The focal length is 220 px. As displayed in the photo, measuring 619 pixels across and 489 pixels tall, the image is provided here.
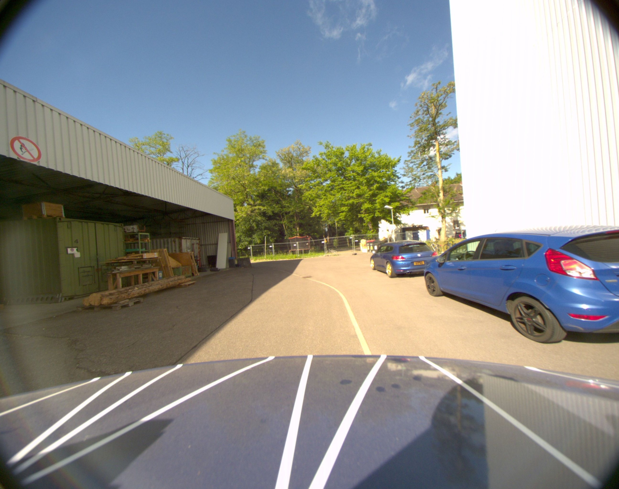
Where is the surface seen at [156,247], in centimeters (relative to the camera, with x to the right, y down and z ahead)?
(-1099, 0, 1553)

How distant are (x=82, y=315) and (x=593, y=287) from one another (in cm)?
1009

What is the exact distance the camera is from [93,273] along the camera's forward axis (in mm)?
8460

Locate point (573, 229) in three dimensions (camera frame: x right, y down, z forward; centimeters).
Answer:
(754, -49, 623)

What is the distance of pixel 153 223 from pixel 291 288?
592 inches

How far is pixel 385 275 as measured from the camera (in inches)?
348

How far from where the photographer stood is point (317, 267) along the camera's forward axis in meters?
15.5

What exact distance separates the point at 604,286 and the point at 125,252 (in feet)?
45.4

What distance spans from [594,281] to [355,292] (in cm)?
544

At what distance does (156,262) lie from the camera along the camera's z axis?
9321 millimetres

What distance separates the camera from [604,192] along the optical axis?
5.51 meters

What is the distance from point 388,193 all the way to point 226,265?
20229 mm

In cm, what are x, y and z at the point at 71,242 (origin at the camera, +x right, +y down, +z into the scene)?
(-857, -16, 777)

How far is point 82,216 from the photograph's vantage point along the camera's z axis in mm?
15382

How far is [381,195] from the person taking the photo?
25.9m

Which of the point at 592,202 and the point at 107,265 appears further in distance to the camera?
the point at 107,265

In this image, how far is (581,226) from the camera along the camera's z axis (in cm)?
604

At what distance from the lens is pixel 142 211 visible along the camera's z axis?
16.6 meters

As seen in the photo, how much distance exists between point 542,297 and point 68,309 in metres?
11.3

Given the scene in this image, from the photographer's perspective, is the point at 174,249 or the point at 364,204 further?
the point at 364,204

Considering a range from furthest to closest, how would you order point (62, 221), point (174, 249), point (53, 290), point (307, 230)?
point (307, 230) > point (174, 249) > point (62, 221) > point (53, 290)

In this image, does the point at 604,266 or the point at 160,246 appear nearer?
the point at 604,266

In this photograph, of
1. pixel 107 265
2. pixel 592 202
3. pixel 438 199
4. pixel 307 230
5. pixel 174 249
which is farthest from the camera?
pixel 307 230
